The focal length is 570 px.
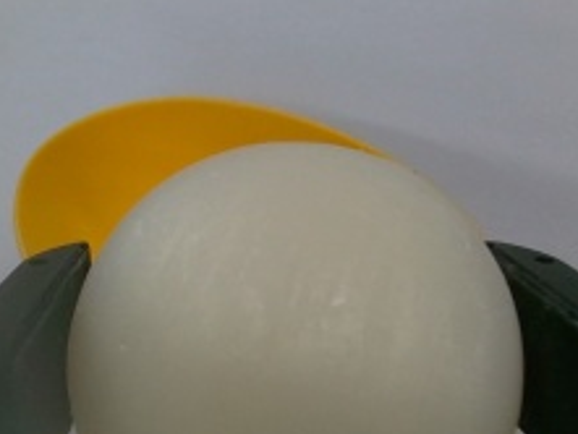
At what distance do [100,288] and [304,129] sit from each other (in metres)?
0.08

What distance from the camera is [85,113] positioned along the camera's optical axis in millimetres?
220

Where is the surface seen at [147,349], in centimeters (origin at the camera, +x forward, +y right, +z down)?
(7.1, -1.8, 1.7)

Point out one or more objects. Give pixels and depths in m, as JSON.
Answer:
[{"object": "smooth white egg-shaped ball", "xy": [296, 354], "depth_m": 0.069}]

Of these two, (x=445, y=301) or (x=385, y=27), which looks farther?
(x=385, y=27)

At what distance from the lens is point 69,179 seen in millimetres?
153

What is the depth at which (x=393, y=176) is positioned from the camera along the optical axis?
88 millimetres

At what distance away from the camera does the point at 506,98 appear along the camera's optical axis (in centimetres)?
20.8

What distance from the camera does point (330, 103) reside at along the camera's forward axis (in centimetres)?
21.3

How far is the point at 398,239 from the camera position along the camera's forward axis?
0.08m

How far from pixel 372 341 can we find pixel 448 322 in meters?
0.01

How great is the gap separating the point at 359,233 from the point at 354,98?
144mm

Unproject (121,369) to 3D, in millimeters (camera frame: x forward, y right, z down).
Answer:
(72, -22, 20)

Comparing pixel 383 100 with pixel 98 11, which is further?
pixel 98 11

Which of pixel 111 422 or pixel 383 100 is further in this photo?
pixel 383 100

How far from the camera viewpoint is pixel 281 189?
81 mm

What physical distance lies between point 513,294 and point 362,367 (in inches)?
1.23

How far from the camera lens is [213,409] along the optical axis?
0.07 meters
